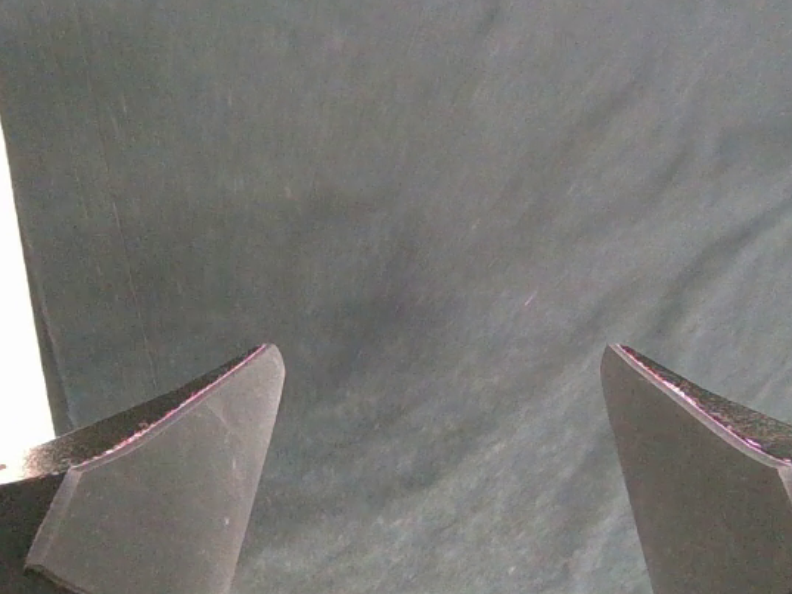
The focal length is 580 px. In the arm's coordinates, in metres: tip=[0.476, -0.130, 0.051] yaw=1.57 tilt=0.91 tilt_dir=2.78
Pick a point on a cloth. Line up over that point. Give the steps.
Cloth: pixel (443, 195)
Going straight down, the gripper lands at: (398, 343)
Error right in the image ≈ 0.015 m
Error up in the image ≈ 0.046 m
Image right, in the arm's axes = (cos(yaw), sin(yaw)) = (cos(1.57), sin(1.57)) = (0.001, 1.000)
Image up, in the arm's axes = (-sin(yaw), cos(yaw)) = (-1.000, 0.001)
Move = error right * image right + error up * image up = 0.015 * (0.001, 1.000) + 0.046 * (-1.000, 0.001) = (-0.046, 0.015) m
New position = tip + move = (0.476, -0.130) + (-0.046, 0.015) = (0.430, -0.115) m
Length of the move = sqrt((-0.046)^2 + 0.015^2) = 0.048 m
Lined up before moving (within 0.02 m)? 0.048 >= 0.02, so no
